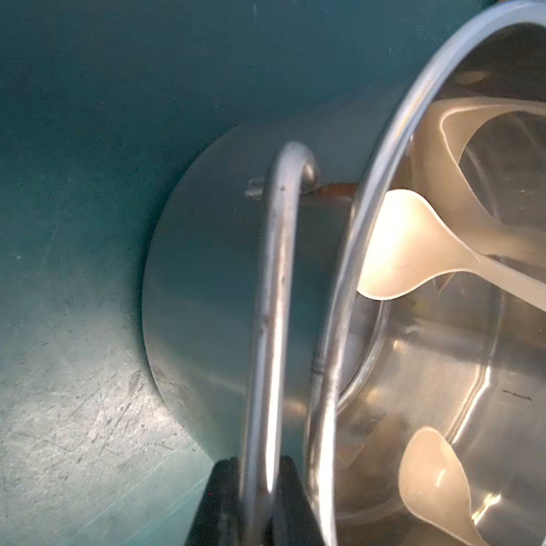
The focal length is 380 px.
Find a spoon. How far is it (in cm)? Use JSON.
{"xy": [435, 490], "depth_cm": 25.1}
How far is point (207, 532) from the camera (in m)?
0.067
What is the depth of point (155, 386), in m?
0.244
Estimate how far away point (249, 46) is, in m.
0.256
